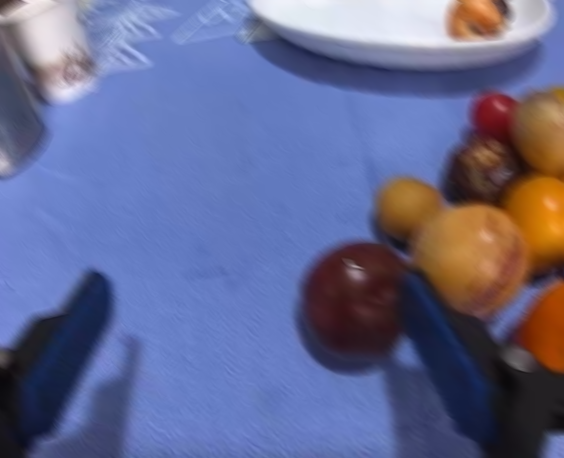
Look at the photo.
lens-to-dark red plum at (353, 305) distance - 12.0 centimeters.
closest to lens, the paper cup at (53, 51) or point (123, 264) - Point (123, 264).
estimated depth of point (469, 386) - 7.2 centimeters.
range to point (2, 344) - 14.9 centimeters.
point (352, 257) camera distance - 13.0 centimeters.
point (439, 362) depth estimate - 8.7 centimeters.
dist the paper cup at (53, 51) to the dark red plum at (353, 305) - 27.8 centimeters.
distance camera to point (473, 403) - 7.0 centimeters.
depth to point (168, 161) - 22.0 centimeters.
